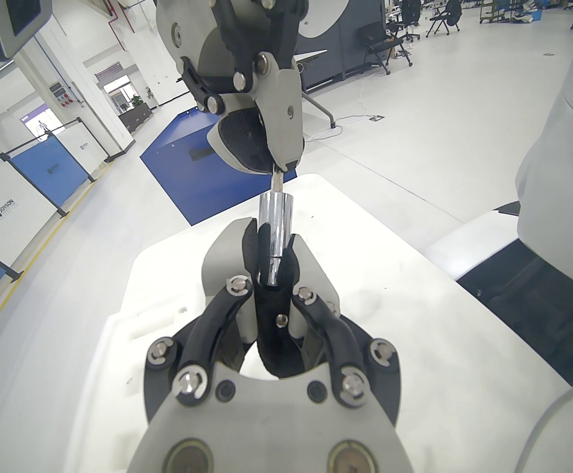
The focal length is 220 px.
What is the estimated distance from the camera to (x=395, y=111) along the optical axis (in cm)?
222.8

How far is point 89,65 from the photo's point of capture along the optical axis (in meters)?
4.681

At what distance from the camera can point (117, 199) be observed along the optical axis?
3017 mm

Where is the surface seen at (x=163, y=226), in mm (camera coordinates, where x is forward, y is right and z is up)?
(2017, -1052, 133)

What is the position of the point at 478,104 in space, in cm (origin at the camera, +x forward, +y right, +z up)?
(185.0, 193.4, 129.3)

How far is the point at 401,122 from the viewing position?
6.651 ft

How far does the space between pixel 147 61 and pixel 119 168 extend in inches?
126.05

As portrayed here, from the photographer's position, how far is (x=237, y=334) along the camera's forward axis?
0.083 metres

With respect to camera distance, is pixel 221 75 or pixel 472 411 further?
pixel 472 411

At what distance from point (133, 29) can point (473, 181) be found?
7.470 meters

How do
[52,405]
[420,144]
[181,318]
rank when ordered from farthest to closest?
1. [420,144]
2. [52,405]
3. [181,318]

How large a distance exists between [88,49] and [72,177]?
135.14 inches

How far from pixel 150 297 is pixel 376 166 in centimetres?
174.6

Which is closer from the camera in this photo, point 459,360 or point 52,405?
point 459,360

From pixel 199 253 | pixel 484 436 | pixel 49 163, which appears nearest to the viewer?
pixel 484 436

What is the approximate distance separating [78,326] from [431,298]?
6.681ft

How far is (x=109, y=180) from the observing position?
3961mm

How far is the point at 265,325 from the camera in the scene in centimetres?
10.5

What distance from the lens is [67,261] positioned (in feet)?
7.142

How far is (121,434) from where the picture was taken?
25.9 cm

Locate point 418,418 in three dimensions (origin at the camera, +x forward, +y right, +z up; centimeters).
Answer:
(21.1, 15.3, -18.7)

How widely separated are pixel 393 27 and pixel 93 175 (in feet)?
22.701

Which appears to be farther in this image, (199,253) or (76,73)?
(76,73)
